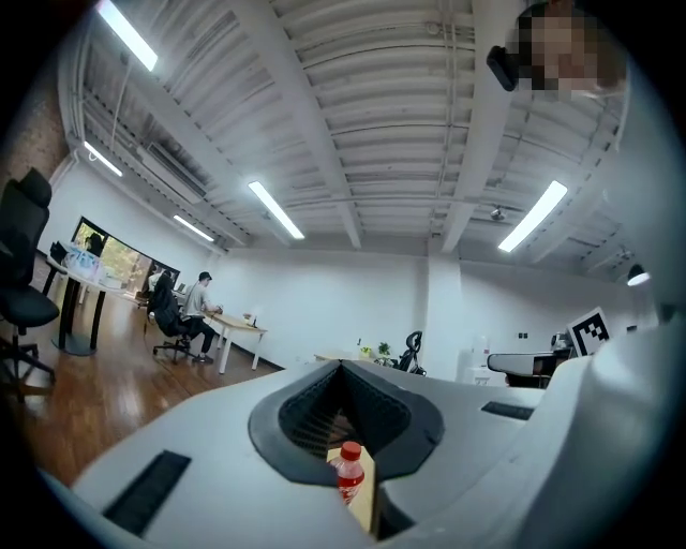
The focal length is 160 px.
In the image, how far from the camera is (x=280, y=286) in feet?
11.004

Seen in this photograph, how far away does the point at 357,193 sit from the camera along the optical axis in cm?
210.3

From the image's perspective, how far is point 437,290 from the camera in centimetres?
225.3

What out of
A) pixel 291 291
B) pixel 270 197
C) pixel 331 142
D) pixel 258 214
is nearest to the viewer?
pixel 331 142

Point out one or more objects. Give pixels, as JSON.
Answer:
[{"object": "bottle", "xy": [348, 472]}]

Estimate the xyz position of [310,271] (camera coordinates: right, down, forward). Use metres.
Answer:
(-0.599, -0.050, 3.251)

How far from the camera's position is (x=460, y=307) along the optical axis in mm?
2078

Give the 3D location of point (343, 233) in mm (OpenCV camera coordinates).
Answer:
(71, -801, 3099)

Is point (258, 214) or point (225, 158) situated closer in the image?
point (225, 158)

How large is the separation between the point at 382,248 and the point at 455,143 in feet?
6.444

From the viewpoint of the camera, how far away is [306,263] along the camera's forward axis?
334.7 cm

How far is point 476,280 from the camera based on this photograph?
212.9cm

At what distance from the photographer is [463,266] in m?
2.255

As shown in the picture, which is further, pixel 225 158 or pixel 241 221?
pixel 241 221

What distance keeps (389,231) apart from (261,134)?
234.2cm

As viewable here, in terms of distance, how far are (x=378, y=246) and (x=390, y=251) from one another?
242 millimetres

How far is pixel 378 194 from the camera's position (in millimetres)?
2044

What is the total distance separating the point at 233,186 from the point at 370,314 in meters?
3.021
